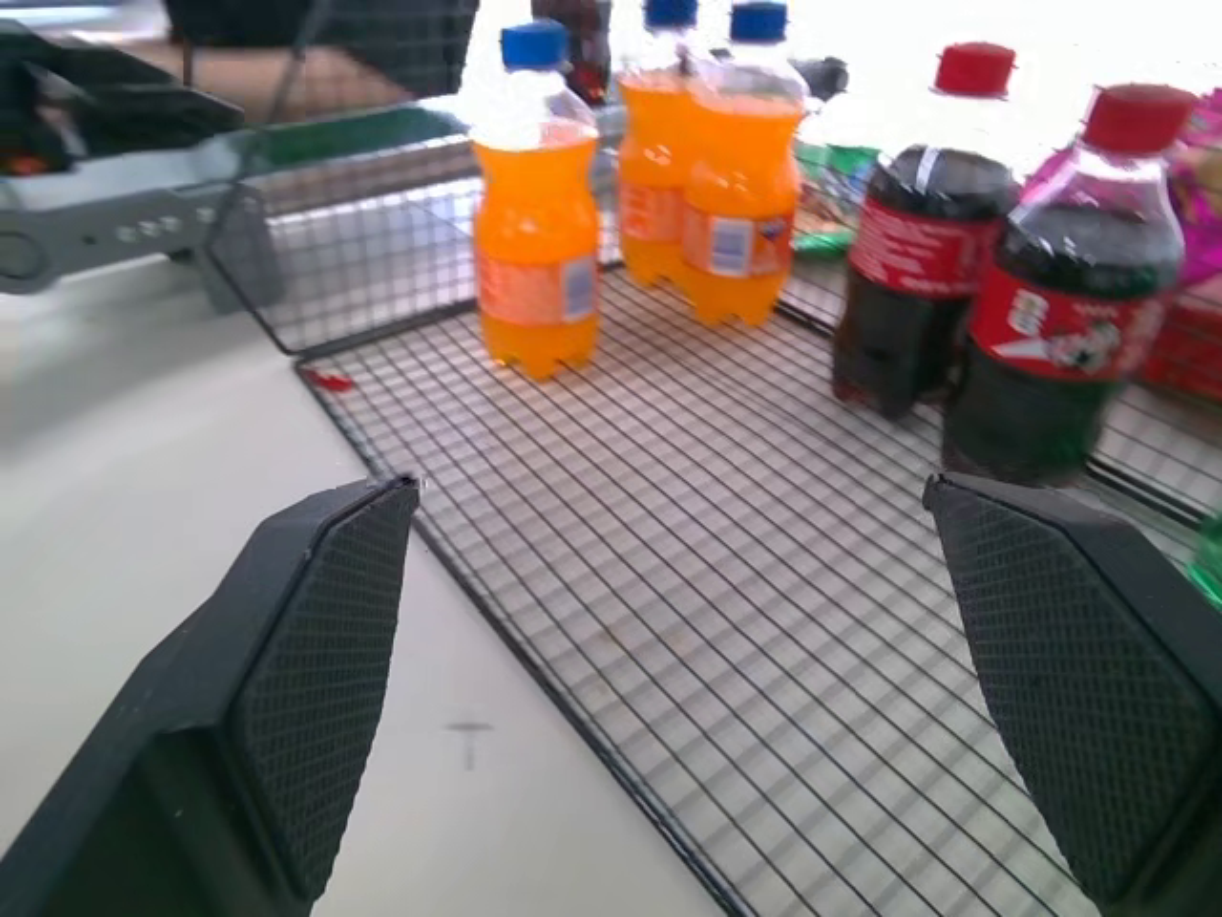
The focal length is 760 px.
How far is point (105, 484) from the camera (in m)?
0.323
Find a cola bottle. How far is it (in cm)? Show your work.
Pixel: (1089, 253)
Opposite edges: (993, 254), (1163, 313)
Size in the image = √((1163 − 993)² + (313 − 254)²) = 180 px
Physical size ≈ 6.1 cm
Depth = focal length × physical size ÷ size in the image = 760 × 6.1 ÷ 180 = 25.8 cm
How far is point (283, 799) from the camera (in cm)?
6.3
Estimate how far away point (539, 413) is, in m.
0.375
